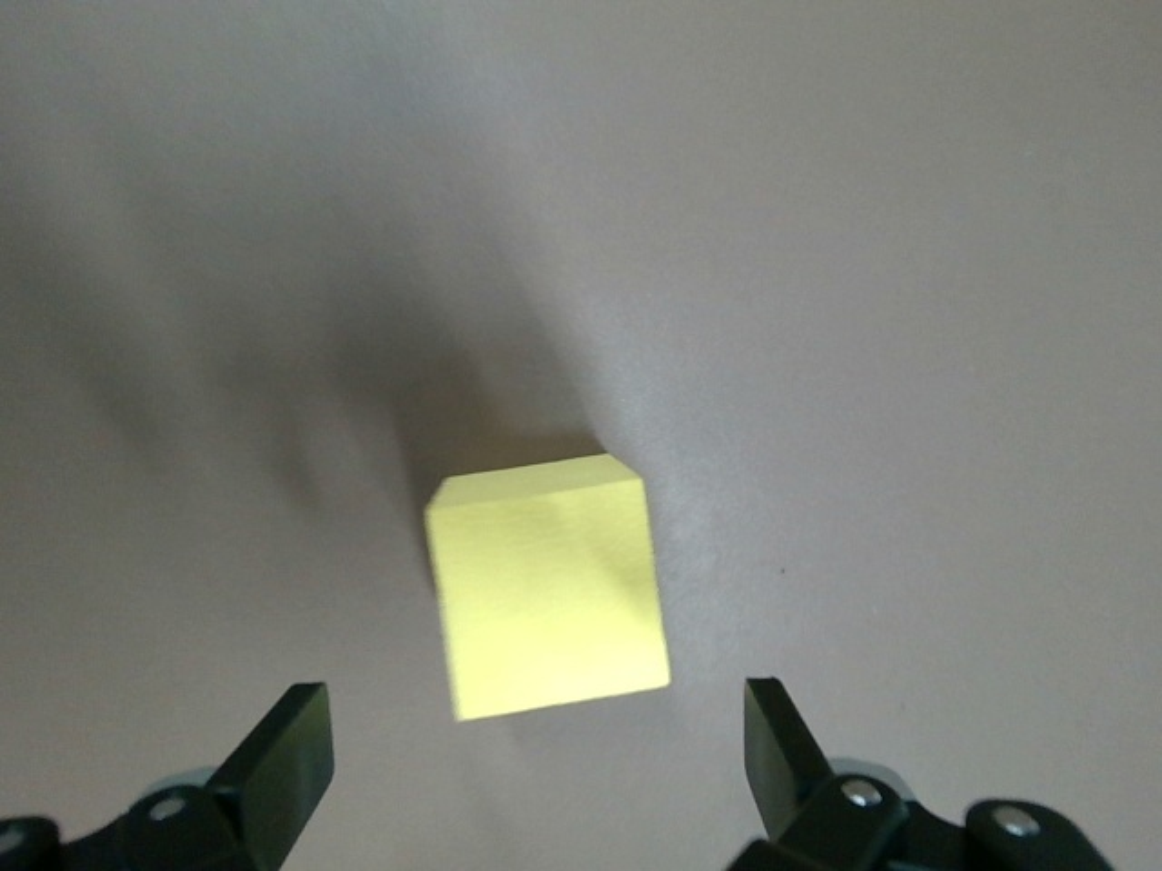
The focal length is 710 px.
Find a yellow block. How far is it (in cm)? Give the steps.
Location: (545, 592)
Opposite edges: (438, 602), (654, 569)
Apparent size = √((654 - 438)² + (602 - 569)²) = 219 px
Real size ≈ 6.0 cm
Depth = focal length × real size / apparent size = 710 × 6.0 / 219 = 19.5 cm
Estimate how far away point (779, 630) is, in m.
0.26
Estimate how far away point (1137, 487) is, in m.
0.27
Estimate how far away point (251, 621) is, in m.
0.24
